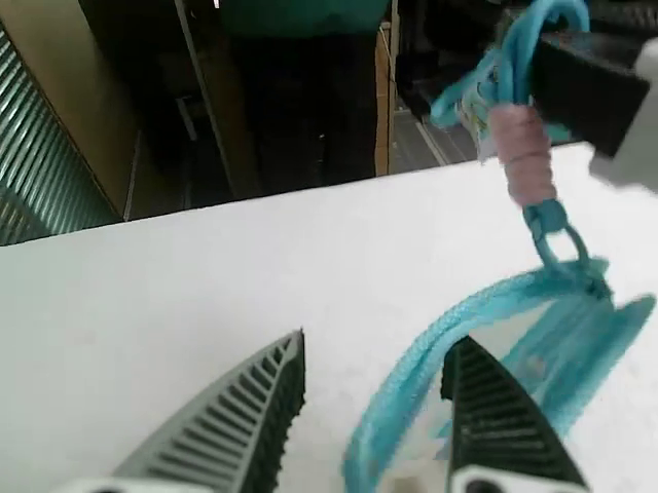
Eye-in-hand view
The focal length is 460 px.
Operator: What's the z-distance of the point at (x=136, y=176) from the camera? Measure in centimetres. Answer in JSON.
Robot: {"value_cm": 148.4}
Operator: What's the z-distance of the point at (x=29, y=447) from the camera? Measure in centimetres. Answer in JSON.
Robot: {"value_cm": 39.5}
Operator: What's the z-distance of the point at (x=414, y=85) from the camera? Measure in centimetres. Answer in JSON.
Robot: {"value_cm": 224.1}
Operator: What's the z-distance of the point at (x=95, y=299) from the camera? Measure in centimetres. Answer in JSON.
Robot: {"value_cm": 50.0}
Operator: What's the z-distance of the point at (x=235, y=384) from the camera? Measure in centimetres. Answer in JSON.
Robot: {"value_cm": 10.4}
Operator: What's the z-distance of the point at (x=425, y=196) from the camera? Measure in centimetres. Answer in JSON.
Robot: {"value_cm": 55.9}
